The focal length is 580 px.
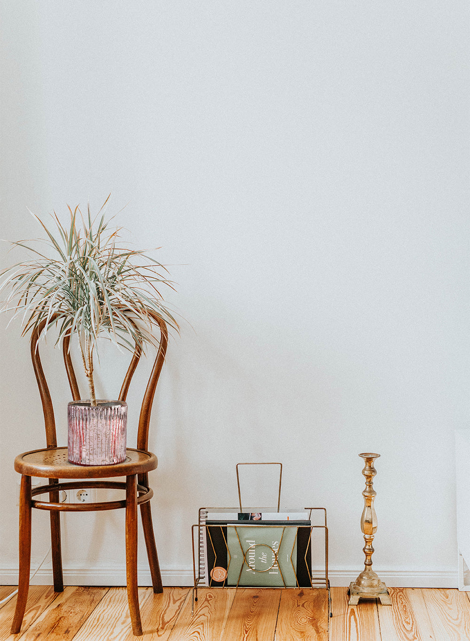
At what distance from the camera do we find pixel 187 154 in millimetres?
1965

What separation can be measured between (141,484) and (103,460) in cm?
27

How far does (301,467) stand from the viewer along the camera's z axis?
1946 millimetres

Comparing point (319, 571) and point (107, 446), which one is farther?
point (319, 571)

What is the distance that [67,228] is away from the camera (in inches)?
79.0

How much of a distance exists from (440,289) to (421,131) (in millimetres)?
525

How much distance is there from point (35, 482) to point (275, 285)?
1.05m

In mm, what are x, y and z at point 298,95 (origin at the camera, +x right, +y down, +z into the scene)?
(211, -753, 1938)

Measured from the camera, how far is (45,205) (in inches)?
78.8

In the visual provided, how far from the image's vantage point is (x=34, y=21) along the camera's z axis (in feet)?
6.55

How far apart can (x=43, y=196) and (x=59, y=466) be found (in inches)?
37.6

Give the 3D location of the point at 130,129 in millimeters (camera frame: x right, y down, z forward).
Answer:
(-356, -651, 1975)

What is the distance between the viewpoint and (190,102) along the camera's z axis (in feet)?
6.43

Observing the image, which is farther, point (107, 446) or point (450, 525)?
point (450, 525)

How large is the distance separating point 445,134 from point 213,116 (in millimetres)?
773

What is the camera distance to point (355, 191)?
1.93 m

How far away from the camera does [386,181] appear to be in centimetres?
192

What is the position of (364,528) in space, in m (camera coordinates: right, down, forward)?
(0.40, 0.65, 1.80)

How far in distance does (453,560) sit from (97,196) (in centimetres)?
170

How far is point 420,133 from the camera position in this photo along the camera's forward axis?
6.28ft

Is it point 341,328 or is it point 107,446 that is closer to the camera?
point 107,446
